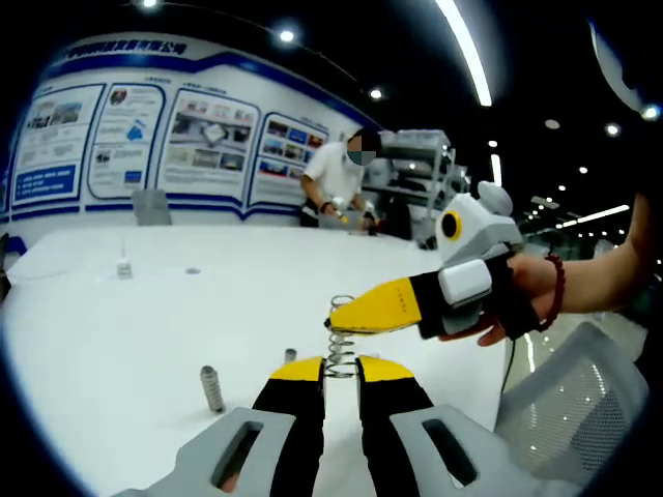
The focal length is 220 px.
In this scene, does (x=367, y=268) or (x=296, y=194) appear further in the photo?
(x=296, y=194)

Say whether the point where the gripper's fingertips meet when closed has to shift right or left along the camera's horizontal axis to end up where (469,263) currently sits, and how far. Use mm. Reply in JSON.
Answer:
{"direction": "right", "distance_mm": 76}

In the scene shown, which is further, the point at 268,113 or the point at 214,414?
the point at 268,113

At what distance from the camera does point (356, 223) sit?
1.782 metres

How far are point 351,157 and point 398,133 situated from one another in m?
1.419

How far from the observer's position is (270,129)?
210.4 centimetres

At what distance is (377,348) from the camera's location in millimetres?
312

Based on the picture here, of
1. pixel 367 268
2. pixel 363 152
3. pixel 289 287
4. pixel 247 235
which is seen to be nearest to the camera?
pixel 289 287

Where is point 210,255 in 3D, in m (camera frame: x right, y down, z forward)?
(-0.363, 0.005, 0.562)

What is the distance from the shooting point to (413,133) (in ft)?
7.435

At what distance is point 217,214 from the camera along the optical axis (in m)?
2.018

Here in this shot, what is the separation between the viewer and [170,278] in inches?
14.58

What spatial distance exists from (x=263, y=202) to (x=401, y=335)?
234.8 cm

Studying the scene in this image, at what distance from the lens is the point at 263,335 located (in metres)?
0.290

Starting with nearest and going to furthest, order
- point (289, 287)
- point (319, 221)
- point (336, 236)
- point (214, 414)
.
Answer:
1. point (214, 414)
2. point (289, 287)
3. point (336, 236)
4. point (319, 221)

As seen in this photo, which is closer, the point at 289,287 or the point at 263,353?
the point at 263,353

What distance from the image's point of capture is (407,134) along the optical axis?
91.55 inches

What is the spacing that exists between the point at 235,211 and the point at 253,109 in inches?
45.26

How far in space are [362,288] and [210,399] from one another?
1.488ft

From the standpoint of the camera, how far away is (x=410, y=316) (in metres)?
0.108

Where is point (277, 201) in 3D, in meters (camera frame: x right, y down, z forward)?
(-0.706, -0.621, 2.498)

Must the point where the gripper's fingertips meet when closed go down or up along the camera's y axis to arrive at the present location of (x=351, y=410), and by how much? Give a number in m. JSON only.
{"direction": "down", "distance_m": 0.107}

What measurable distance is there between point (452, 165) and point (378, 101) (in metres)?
1.914

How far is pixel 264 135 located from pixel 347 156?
1188mm

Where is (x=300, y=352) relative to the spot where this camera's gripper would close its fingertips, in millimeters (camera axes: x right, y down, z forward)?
(-51, 75, 157)

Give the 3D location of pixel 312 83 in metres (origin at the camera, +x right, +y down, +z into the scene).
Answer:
(-0.312, -2.204, 2.207)

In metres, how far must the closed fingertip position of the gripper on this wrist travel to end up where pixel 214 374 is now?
0.111
